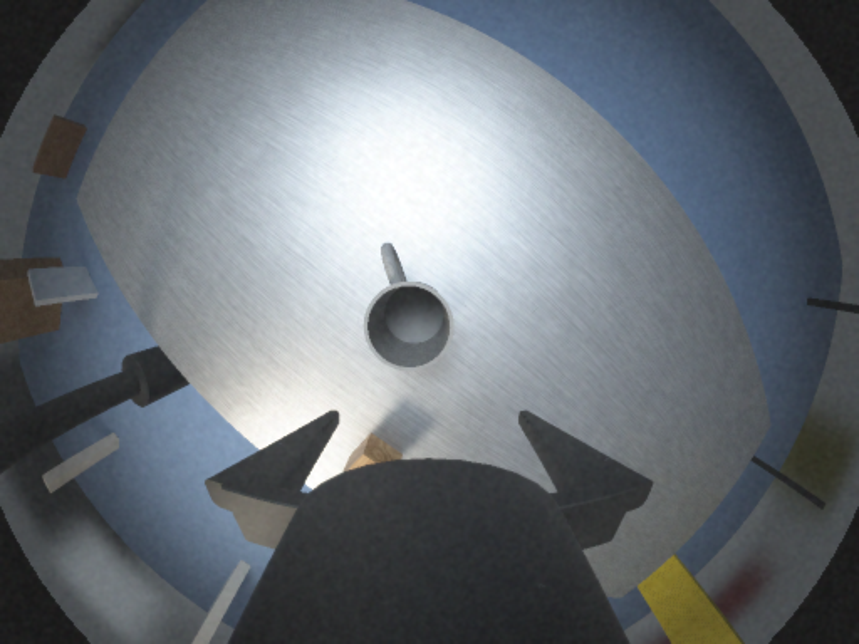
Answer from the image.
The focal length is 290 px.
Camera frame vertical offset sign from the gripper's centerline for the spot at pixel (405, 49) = Up.
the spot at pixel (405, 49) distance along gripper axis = 19 centimetres.
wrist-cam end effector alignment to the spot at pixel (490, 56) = 8 centimetres to the right; 35 centimetres up.
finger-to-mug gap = 18 centimetres.
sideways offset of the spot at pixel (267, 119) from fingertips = 20 centimetres to the left.
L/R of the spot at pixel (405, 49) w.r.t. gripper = Left.
